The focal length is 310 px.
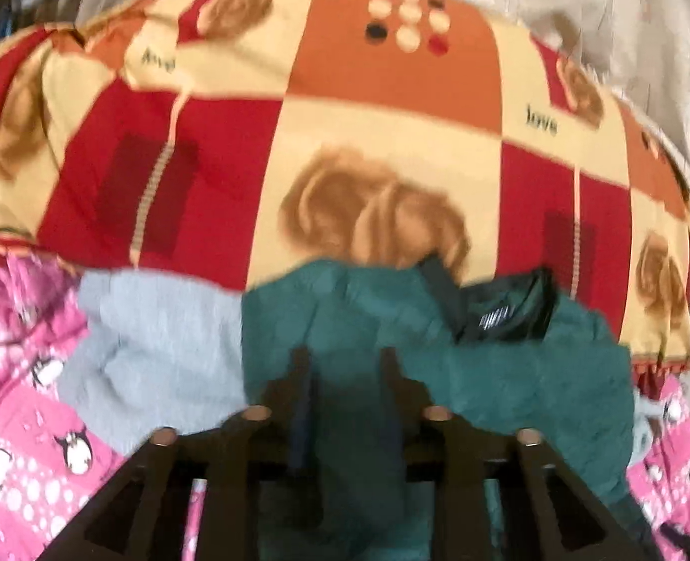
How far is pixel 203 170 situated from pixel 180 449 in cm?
30.9

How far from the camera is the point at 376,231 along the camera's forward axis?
31.2 centimetres

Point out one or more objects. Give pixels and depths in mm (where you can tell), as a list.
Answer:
- pink penguin-print blanket (13, 406)
- pale curtain (598, 16)
- teal quilted jacket (498, 371)
- grey garment (148, 336): 230 mm
- black collar label (498, 311): 289 mm

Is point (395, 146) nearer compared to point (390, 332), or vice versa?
point (390, 332)

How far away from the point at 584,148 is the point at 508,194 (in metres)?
0.173

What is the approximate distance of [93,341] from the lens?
0.755ft

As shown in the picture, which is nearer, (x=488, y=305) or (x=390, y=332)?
(x=390, y=332)

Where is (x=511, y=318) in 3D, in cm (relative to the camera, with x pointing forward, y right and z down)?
(28.6, 17.4, 3.9)

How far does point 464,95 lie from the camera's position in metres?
0.300

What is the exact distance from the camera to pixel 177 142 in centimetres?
29.2

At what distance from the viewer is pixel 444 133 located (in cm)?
30.6

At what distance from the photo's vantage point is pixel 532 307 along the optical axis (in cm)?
28.9

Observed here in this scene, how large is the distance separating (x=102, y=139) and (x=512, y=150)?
0.491m

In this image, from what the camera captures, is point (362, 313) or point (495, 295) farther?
point (495, 295)

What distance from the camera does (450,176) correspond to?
0.310m

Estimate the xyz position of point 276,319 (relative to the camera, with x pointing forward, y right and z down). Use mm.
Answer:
(238, -54, 31)

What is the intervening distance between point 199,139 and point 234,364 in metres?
0.248

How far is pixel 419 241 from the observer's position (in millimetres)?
313
